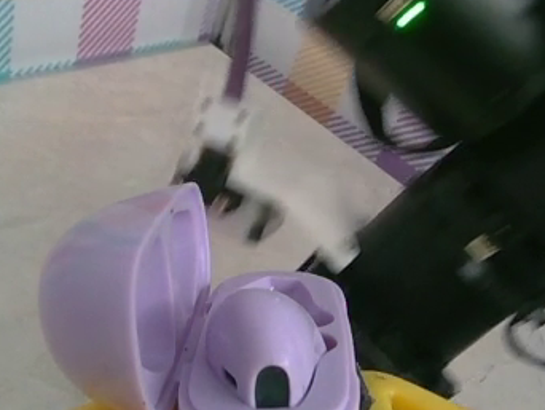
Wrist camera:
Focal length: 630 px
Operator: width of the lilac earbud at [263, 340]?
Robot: 1.3 centimeters.
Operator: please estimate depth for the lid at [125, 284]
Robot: 6.2 centimeters.
